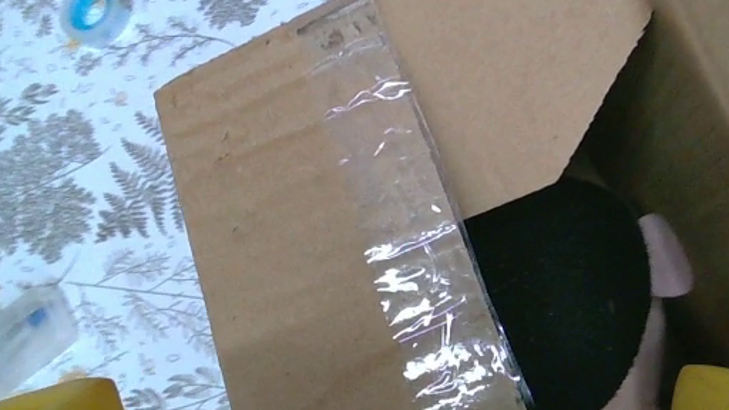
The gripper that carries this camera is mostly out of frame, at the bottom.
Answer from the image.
Input: What lateral offset do the fingertips have to make up to be aligned with the box located at (511, 29)?
1. 3cm right
2. 3cm left
Output: 1
Input: How far does the arm still need to advance before the fingertips are even with the tape roll located at (97, 3)?
1. 65cm
2. 34cm
3. 240cm
4. 125cm
Output: 2
Input: Can you see if the tape roll located at (97, 3) is left of the fingertips?
1. No
2. Yes
Output: 2
Input: Compute the distance along the gripper's forward axis from the finger tips to the box located at (511, 29).
1. 15cm
2. 7cm
Output: 2
